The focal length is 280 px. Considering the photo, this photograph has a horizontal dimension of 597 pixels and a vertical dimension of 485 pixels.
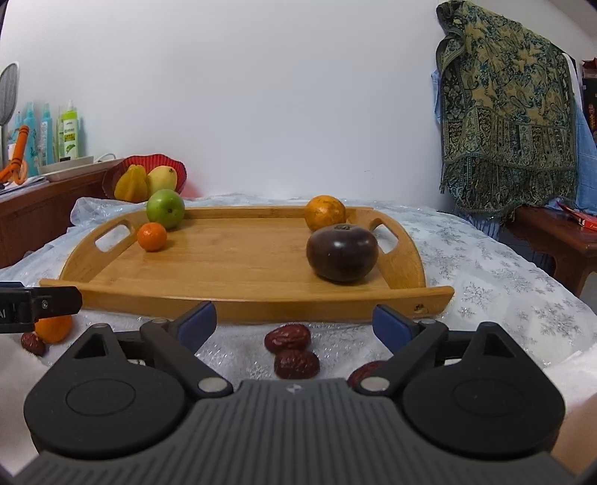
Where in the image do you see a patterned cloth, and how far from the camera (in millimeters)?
(504,122), 560 millimeters

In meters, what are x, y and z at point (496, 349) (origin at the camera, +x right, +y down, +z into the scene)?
(0.067, 0.037, 0.069)

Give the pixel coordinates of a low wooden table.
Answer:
(552, 231)

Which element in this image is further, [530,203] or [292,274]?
[530,203]

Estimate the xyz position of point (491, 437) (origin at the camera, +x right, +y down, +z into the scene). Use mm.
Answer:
(38, 38, 33)

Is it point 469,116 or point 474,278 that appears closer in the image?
point 474,278

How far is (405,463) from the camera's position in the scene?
0.033 meters

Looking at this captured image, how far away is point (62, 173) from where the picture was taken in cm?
43.7

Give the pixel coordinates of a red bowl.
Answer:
[149,163]

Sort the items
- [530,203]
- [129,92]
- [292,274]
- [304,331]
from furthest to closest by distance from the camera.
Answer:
[129,92], [530,203], [292,274], [304,331]

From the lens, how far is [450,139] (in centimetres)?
64.4

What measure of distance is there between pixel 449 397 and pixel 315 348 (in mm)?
142

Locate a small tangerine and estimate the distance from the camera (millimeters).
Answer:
(151,236), 293 millimeters

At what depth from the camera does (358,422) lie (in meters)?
0.045

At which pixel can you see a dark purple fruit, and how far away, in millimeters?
(342, 253), 226 millimeters

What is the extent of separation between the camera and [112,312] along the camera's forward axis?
7.68 inches

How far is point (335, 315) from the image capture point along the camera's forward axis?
0.195 meters

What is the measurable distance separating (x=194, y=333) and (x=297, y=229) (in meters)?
0.281

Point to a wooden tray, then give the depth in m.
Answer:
(243, 302), 0.190 m

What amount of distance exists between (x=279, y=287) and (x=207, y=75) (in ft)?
2.224

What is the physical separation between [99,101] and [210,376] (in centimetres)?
98.0

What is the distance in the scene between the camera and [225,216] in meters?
0.422

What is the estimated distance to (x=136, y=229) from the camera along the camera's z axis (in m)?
0.348
